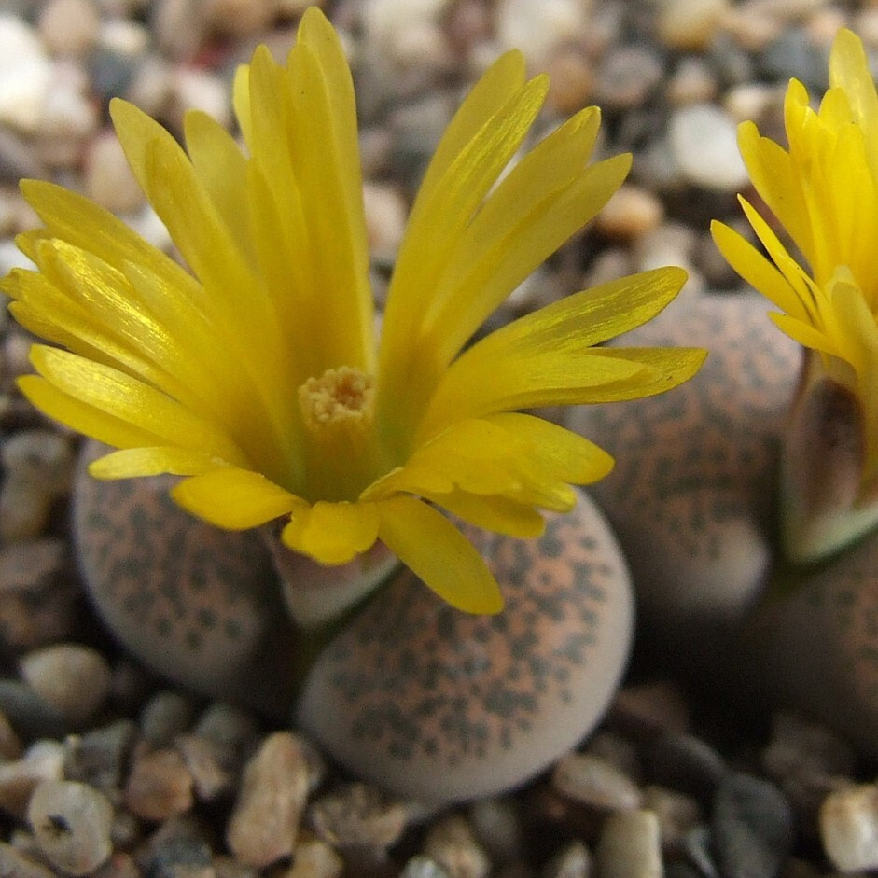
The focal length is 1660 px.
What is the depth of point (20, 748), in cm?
10.2
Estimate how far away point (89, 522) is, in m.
0.10
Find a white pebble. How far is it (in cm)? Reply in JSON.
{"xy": [71, 825], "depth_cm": 9.4}
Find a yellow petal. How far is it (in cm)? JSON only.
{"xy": [556, 354], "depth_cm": 8.2}
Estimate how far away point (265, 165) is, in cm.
8.8
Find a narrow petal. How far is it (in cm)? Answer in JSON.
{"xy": [151, 463], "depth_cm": 7.7}
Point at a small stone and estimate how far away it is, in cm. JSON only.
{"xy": [269, 802], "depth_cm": 9.6}
